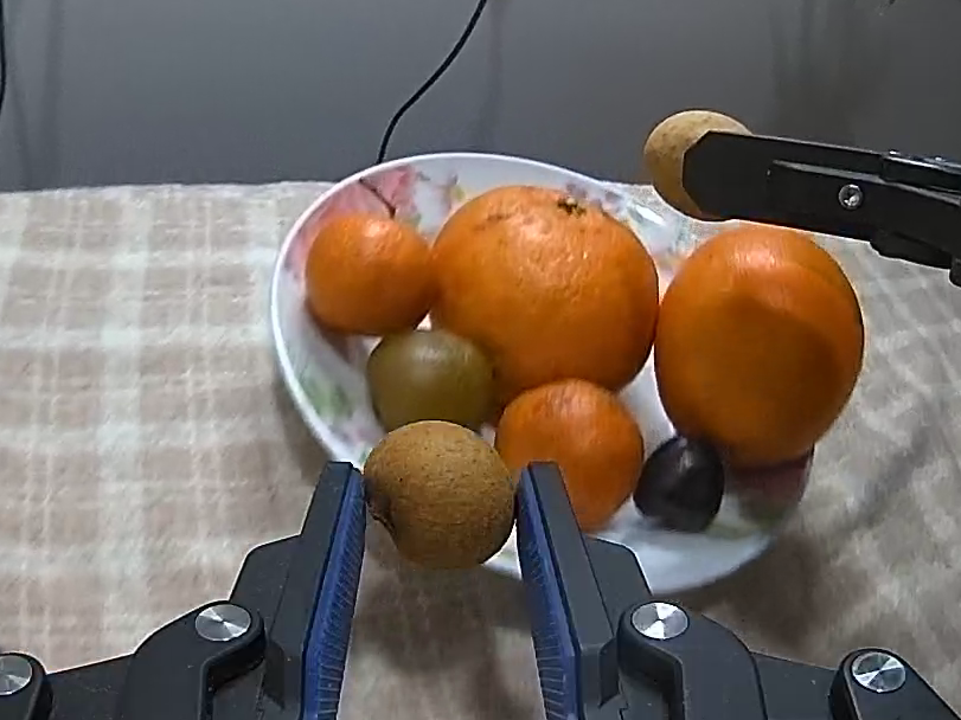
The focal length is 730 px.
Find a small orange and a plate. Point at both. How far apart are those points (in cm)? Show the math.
Small orange: at (576, 426), depth ≈ 17.5 cm
Plate: at (320, 367), depth ≈ 19.2 cm
Gap in the image plane ≈ 6.6 cm
Depth gap = 19.2 − 17.5 = 1.7 cm
Total distance = √(gap in the image plane² + depth gap²) = √(6.6² + 1.7²) = 6.8 cm
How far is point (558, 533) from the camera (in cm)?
9.8
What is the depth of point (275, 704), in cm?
7.0
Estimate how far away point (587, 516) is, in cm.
17.4
